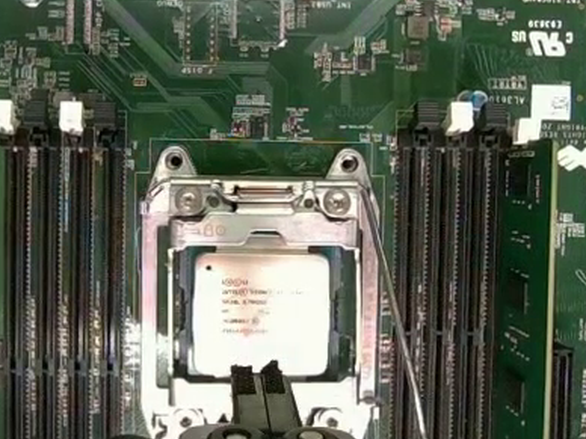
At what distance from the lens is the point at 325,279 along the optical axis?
0.19 metres

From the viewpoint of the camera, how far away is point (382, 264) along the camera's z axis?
0.20 meters

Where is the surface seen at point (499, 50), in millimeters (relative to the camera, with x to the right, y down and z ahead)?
(66, -55, 199)

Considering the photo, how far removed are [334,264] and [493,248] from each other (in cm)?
5.1

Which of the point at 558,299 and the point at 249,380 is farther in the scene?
the point at 558,299

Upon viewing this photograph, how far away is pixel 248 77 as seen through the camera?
18.8 cm

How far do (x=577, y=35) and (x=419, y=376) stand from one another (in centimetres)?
12.2

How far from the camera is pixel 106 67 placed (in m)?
0.18

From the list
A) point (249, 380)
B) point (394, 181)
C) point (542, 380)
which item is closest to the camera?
point (249, 380)

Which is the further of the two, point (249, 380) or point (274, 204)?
point (274, 204)

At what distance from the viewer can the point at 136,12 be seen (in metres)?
0.18

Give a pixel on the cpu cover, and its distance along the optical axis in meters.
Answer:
(363,311), 0.198 meters

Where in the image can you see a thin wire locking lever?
(391, 294)

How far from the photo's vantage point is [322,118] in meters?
0.19

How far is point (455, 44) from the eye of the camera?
19.7 centimetres

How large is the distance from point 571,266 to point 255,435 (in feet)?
0.45

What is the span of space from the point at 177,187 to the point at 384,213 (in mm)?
67

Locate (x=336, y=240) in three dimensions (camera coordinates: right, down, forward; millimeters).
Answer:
(13, 6, 189)

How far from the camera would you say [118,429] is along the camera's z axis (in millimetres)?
190
